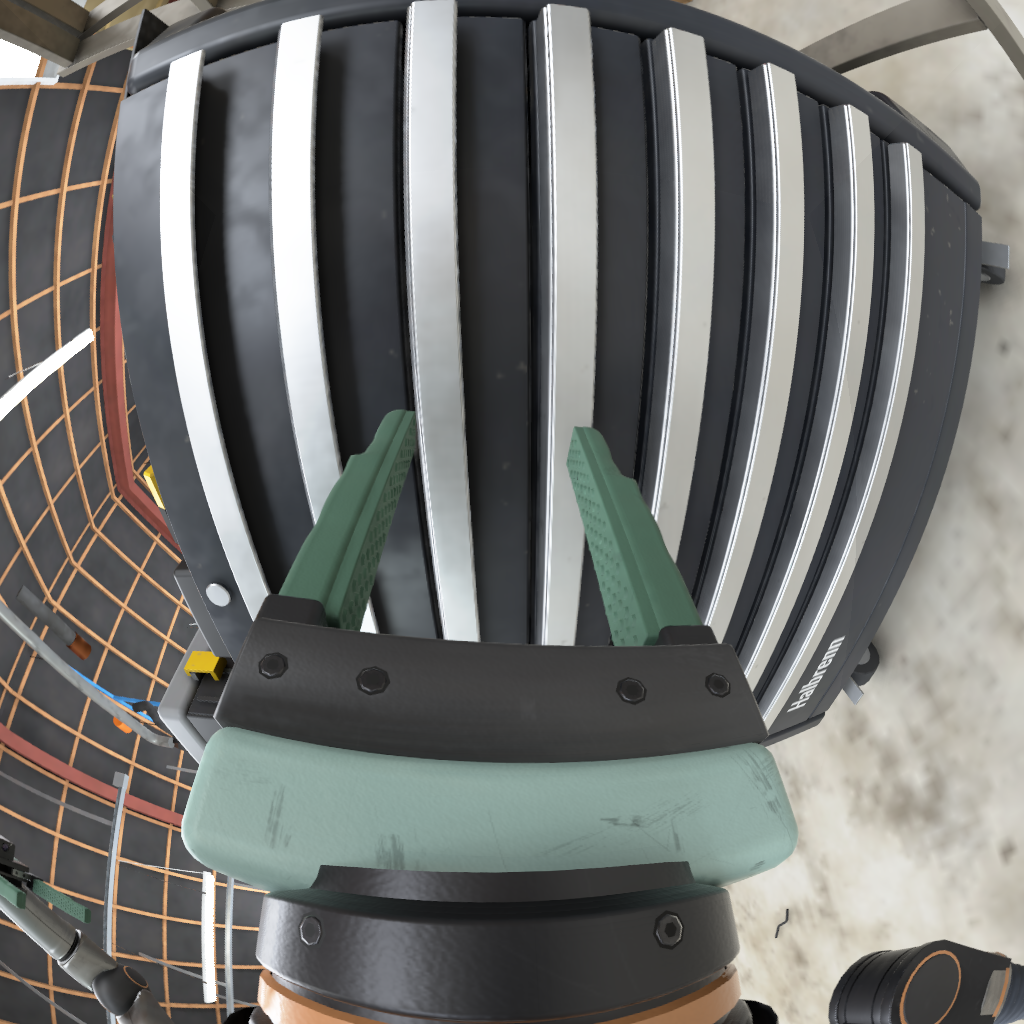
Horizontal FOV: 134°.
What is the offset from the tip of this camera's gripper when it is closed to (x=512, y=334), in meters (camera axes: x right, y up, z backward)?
(0.007, 0.071, -0.066)

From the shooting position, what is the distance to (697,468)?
11.37 inches

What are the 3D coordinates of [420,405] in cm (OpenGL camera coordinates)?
(-4.8, 5.6, -22.1)

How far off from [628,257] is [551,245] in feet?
0.179

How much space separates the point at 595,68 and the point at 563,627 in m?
0.371

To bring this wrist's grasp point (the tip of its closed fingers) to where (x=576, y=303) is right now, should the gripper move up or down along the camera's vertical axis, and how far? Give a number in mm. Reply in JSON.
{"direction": "up", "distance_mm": 78}

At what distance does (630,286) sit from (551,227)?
63 mm

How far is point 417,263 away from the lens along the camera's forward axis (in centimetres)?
18.6

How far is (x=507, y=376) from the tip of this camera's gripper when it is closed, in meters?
0.092

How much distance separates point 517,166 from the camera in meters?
0.185

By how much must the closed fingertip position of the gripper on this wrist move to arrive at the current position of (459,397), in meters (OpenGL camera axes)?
(-0.020, 0.031, -0.056)

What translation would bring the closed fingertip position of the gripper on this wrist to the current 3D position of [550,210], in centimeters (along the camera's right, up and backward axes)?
(2.6, 12.2, -1.8)

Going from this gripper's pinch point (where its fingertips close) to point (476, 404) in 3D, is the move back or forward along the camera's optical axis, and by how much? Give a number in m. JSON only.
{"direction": "forward", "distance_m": 0.083}

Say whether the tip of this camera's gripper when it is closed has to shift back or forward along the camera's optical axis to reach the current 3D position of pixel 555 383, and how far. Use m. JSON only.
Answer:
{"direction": "forward", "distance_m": 0.059}

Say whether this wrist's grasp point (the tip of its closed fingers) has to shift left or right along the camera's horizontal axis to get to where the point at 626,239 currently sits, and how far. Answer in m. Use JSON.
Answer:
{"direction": "right", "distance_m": 0.073}

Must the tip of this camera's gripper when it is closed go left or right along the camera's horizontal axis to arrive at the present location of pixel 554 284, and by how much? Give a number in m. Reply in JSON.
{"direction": "right", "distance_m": 0.029}

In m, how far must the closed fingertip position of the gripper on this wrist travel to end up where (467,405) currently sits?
0.091

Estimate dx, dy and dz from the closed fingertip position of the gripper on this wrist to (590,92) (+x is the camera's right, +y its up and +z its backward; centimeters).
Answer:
(4.7, 18.6, 1.7)

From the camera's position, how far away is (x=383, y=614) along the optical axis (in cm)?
31.1

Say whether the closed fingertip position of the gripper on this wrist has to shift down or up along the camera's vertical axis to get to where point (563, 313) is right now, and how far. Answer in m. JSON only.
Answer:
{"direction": "up", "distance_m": 0.073}
